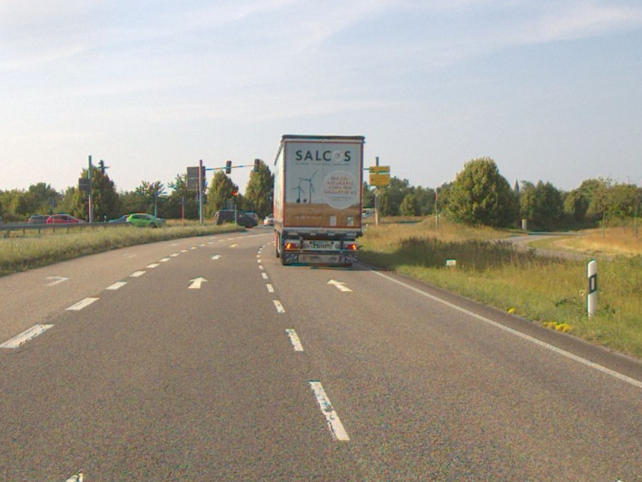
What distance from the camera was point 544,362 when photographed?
13.7 m

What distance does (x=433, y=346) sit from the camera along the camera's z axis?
1509cm

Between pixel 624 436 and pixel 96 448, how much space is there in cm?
376

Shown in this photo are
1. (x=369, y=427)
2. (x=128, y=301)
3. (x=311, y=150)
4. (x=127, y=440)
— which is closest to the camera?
(x=127, y=440)

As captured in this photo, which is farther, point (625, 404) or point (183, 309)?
point (183, 309)

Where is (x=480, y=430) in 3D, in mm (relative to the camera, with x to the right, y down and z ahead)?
(1158, 1317, 9056)

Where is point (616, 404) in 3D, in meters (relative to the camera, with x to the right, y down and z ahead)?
(2.50, 1.32, 10.62)

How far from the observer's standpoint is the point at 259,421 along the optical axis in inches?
362

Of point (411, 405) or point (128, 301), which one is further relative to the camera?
point (128, 301)

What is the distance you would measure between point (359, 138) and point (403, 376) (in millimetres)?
26866

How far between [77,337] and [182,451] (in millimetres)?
7715

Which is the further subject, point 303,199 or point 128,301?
point 303,199

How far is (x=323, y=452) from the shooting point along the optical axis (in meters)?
8.11

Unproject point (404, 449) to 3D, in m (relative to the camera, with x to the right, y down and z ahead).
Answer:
(0.56, 1.33, 8.33)

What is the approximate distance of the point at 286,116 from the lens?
38439mm

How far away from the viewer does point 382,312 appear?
20.6 m

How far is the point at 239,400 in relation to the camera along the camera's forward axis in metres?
10.3

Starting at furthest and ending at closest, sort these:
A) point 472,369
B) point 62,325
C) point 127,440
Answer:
point 62,325
point 472,369
point 127,440

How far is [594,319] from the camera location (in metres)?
17.7

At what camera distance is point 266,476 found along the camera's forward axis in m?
7.35

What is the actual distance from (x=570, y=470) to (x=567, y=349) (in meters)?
7.49

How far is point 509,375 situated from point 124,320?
7.10m

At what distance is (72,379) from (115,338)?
3.94 meters
